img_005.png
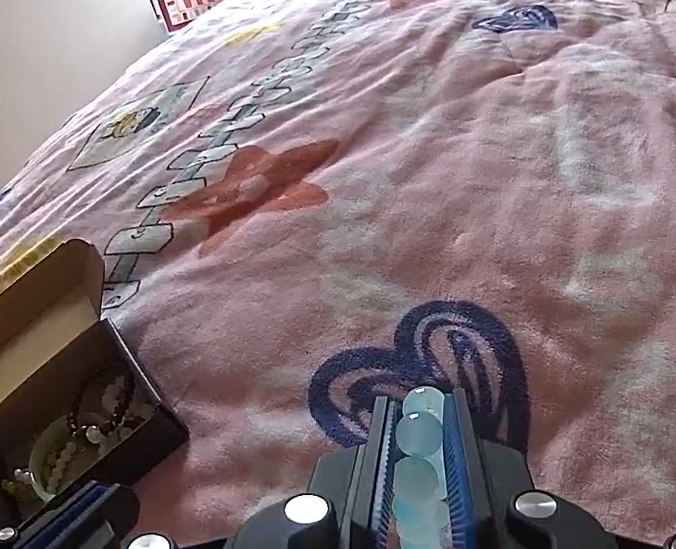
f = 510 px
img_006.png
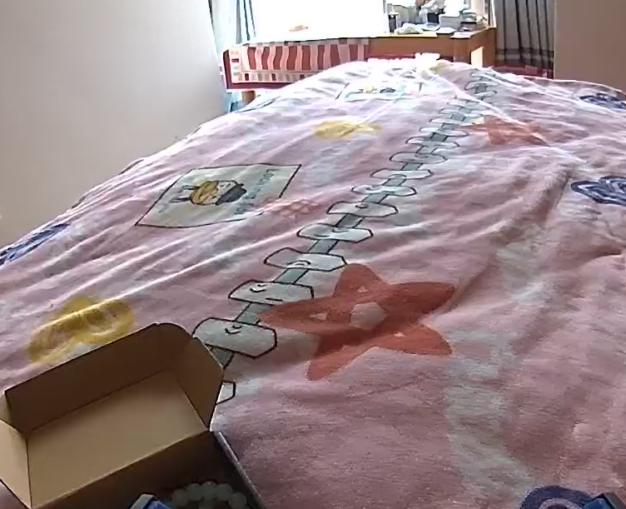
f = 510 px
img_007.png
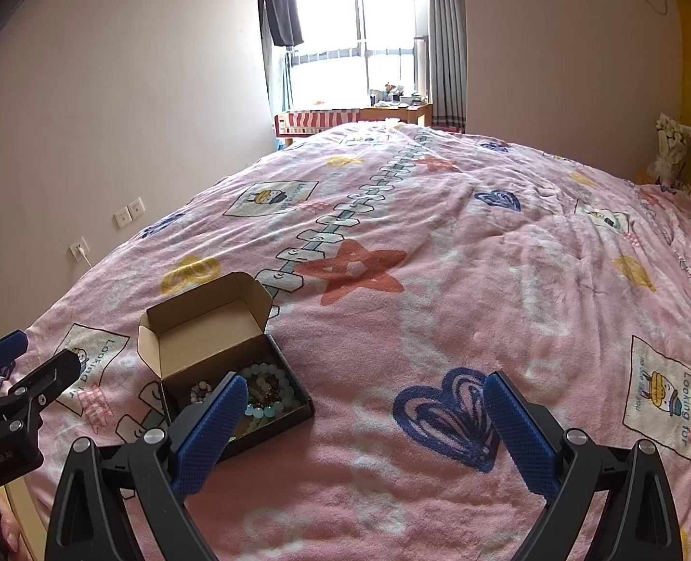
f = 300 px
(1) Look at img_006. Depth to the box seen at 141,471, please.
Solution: 30.2 centimeters
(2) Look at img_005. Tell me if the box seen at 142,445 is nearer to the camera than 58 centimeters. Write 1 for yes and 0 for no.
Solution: 1
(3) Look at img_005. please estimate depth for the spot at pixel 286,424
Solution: 27.7 centimeters
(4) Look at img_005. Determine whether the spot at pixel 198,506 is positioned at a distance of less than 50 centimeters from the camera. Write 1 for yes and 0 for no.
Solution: 1
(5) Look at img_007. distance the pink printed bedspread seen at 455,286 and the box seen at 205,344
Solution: 34.9 centimeters
